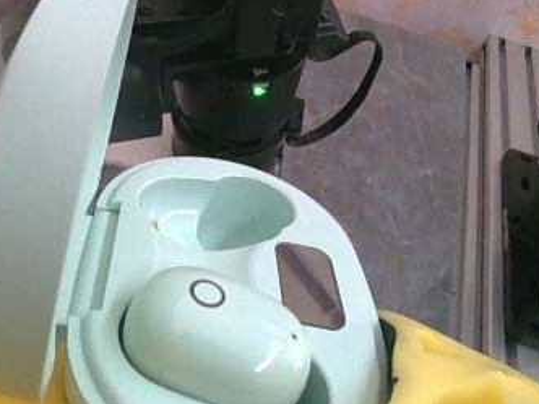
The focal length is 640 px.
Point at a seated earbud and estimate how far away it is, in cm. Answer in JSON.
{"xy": [215, 344], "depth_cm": 6.9}
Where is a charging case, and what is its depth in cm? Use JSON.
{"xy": [349, 279], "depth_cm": 8.9}
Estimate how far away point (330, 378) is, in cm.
7.3
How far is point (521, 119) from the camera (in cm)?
60.8
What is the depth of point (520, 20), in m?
0.707
